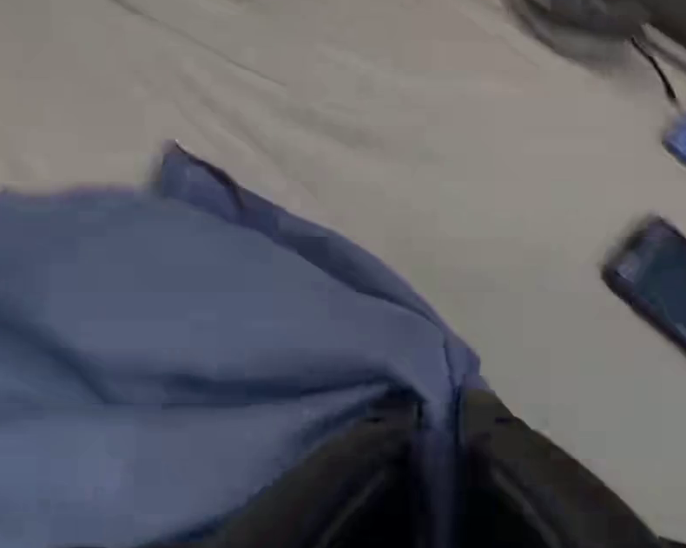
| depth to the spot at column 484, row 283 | 257 mm |
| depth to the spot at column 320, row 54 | 360 mm |
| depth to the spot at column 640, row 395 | 223 mm |
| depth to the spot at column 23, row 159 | 271 mm |
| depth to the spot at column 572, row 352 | 237 mm |
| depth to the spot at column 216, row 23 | 372 mm |
